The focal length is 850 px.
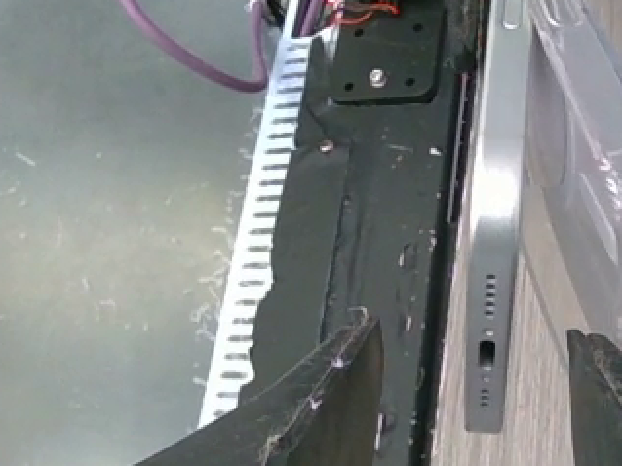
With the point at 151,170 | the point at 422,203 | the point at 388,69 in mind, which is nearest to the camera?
the point at 422,203

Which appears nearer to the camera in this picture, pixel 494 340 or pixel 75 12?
pixel 494 340

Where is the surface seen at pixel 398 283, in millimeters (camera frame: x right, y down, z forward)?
(50, 28, 472)

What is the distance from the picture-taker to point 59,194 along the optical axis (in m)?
0.611

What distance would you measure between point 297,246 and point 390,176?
0.069 metres

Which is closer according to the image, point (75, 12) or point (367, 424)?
point (367, 424)

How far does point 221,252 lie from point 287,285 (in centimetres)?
5.4

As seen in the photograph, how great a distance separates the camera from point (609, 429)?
9.6cm

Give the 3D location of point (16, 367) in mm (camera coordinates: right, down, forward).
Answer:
(-176, 83, 565)

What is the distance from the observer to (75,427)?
527 mm

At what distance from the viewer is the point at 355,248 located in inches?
19.40

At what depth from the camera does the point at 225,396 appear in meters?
0.490

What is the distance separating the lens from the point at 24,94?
668 mm

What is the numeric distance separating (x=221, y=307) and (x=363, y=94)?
154mm

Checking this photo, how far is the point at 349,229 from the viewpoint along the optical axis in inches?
19.67

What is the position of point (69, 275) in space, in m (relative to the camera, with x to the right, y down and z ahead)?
(-0.148, 0.028, 0.578)

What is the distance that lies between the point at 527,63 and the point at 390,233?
35.5cm

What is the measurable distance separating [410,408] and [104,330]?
0.678 ft

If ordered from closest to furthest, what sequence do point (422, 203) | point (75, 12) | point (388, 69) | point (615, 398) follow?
point (615, 398)
point (422, 203)
point (388, 69)
point (75, 12)

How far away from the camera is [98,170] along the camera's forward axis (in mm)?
604

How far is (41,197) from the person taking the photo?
0.617 m

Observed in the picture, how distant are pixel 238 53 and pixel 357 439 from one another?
49.8cm

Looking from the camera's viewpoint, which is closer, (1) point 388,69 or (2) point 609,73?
(2) point 609,73
